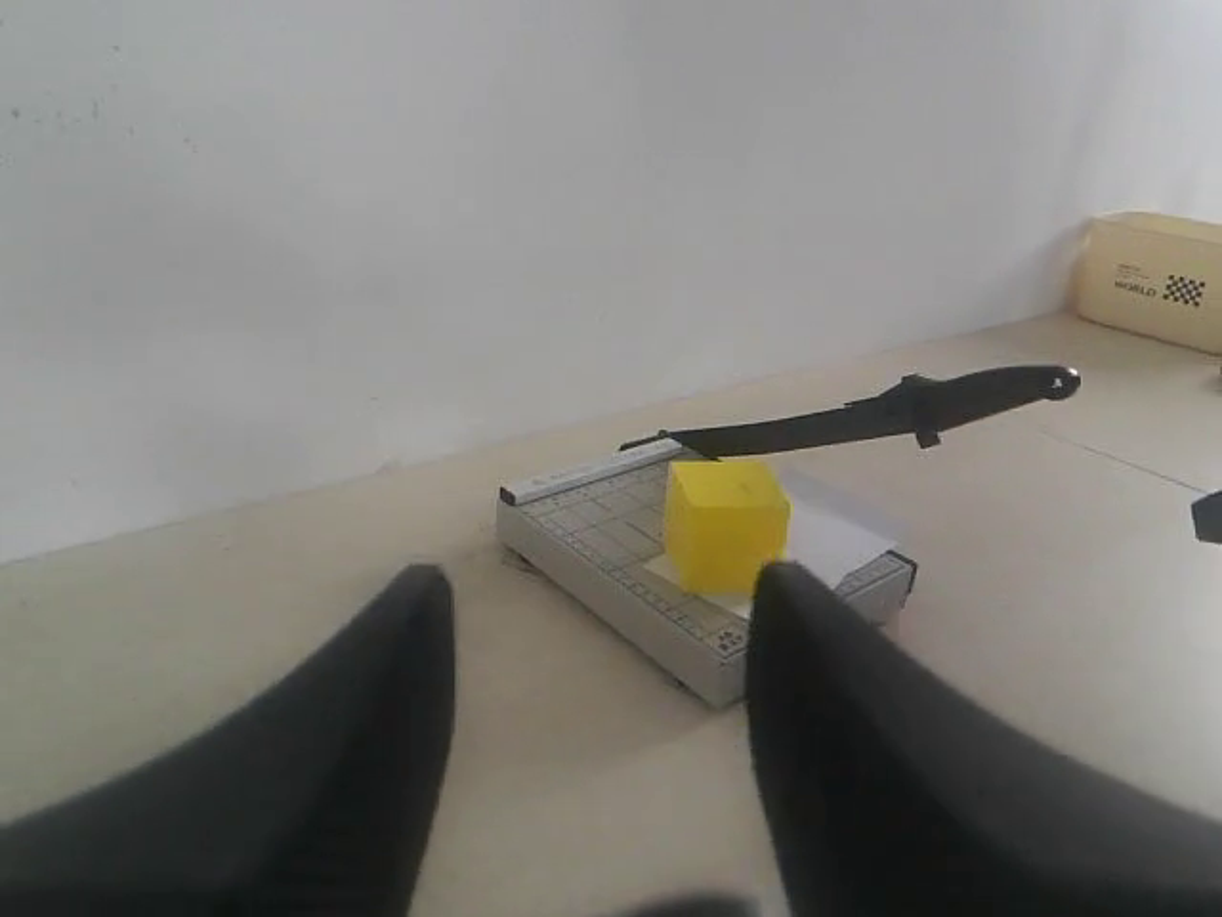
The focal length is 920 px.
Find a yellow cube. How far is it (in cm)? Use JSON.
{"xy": [728, 507], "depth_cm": 53.4}
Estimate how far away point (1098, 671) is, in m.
0.579
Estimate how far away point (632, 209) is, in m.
0.810
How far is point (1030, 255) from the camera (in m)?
1.266
